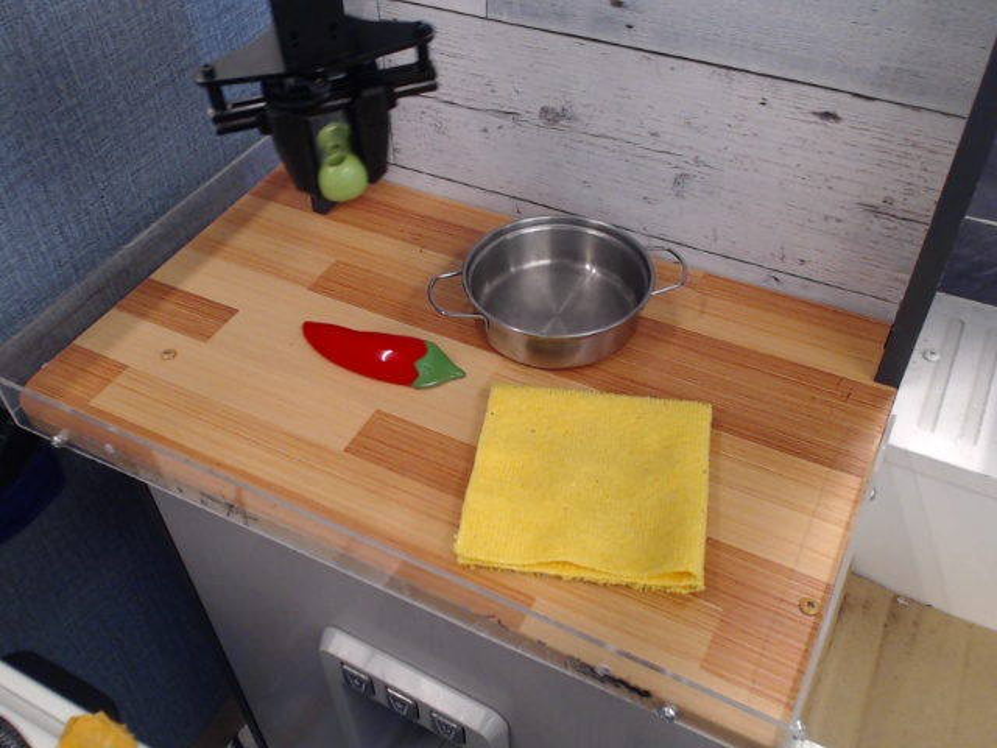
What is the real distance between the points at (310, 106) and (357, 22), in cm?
4.2
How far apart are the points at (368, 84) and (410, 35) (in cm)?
2.8
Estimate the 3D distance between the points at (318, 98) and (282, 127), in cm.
2.1
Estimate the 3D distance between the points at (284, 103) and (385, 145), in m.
0.050
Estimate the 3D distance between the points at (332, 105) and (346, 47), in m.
0.032
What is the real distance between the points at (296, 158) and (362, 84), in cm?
4.4
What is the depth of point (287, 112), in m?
0.407
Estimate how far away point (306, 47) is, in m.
0.390
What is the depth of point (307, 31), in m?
0.385
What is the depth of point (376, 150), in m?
0.436
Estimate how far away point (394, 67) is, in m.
0.426
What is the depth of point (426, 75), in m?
0.424
